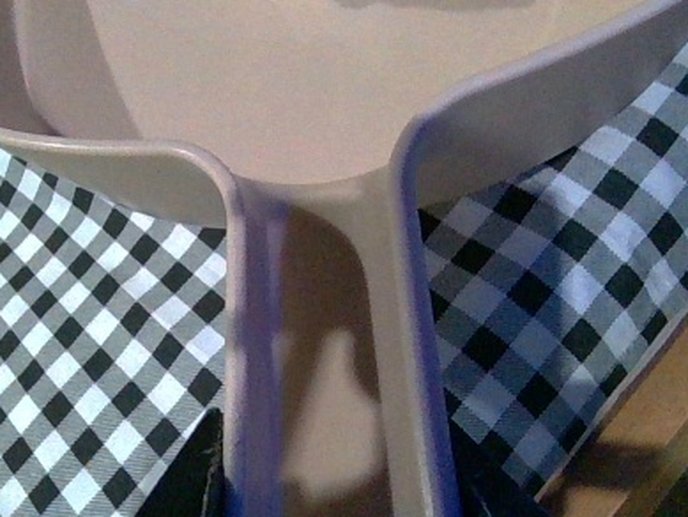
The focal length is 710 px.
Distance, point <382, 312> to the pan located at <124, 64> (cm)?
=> 15.4
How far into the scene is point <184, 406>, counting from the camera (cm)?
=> 21.8
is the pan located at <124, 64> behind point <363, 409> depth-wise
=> Yes
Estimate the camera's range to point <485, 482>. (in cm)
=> 8.5
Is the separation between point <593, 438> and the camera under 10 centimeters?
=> No
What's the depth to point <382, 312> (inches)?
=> 3.9
